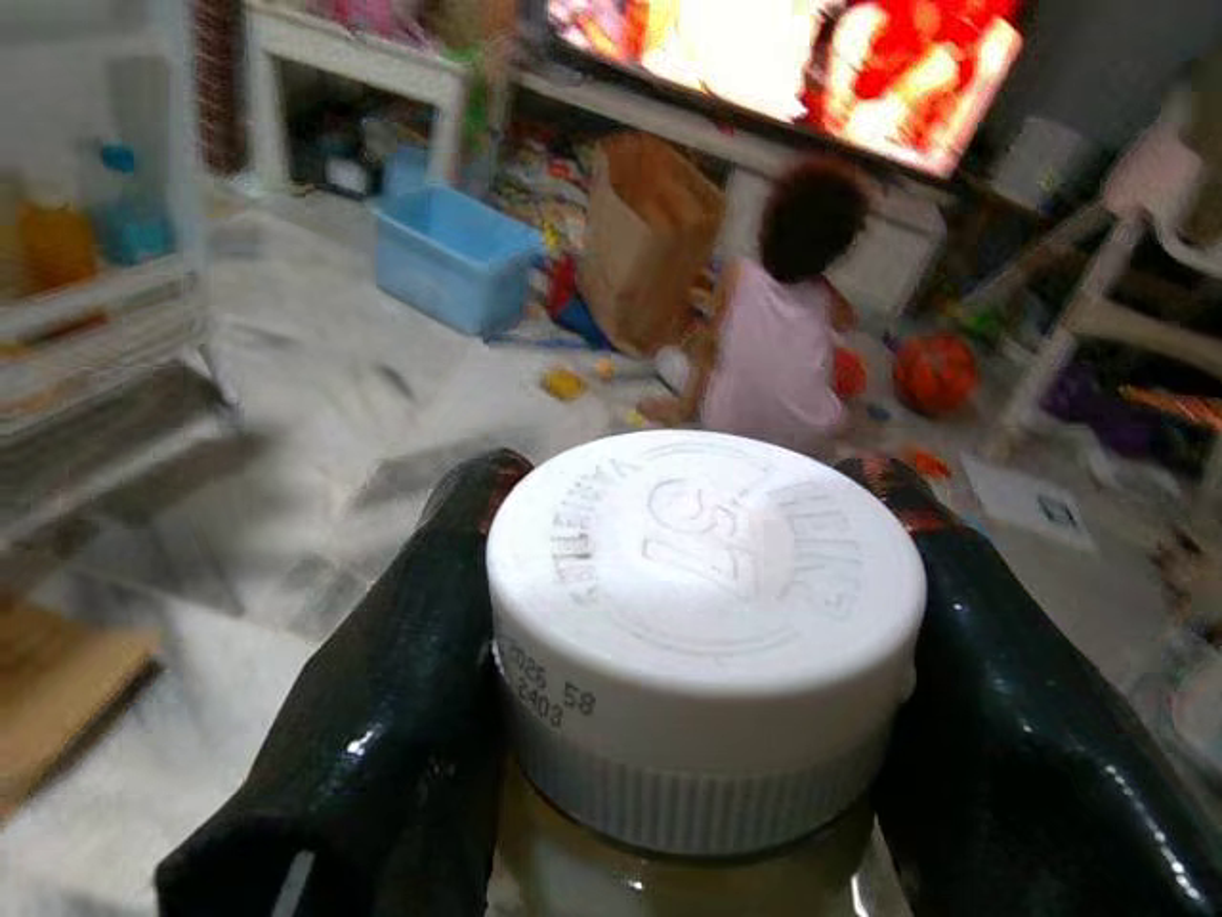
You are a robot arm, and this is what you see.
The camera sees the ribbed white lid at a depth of 0.06 metres.
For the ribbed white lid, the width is 0.03 metres.
